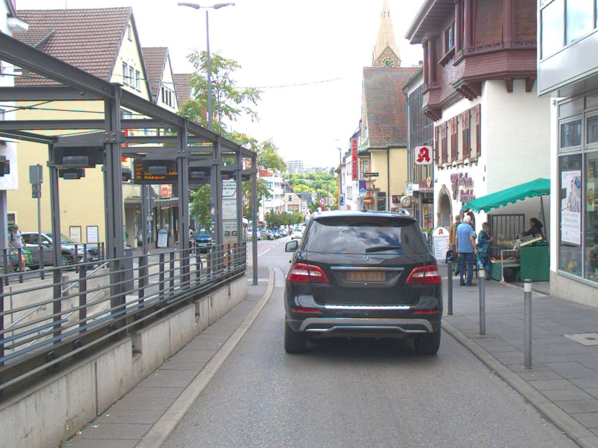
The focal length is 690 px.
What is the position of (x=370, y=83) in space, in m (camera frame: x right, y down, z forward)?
(6.20, -11.59, 59.03)

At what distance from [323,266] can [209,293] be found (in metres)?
3.50

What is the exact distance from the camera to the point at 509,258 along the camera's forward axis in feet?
61.2

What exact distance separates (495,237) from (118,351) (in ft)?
48.3

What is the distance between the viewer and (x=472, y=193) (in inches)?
855

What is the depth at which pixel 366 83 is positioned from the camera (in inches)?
2324

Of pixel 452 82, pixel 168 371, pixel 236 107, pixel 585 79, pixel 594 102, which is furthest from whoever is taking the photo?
pixel 452 82

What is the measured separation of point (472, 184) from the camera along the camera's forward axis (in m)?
21.9

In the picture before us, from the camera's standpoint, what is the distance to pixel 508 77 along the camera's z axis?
63.9 ft

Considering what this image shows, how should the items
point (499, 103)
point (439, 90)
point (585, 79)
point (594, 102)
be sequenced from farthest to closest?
point (439, 90) → point (499, 103) → point (594, 102) → point (585, 79)

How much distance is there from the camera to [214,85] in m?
23.3

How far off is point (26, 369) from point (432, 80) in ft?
81.1

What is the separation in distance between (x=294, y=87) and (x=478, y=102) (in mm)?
13253

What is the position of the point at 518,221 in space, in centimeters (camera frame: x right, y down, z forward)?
(656, -7, 2019)

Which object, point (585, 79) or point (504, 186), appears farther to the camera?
point (504, 186)

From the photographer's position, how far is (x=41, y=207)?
124ft

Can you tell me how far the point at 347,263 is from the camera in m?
7.67

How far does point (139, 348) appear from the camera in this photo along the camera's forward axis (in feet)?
22.4

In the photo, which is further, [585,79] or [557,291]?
[557,291]

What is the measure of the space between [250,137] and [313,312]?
56.0 ft

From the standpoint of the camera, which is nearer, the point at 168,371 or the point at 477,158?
the point at 168,371

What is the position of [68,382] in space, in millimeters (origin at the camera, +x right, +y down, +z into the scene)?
(-1590, 1043, 4820)

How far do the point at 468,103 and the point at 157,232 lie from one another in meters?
30.1
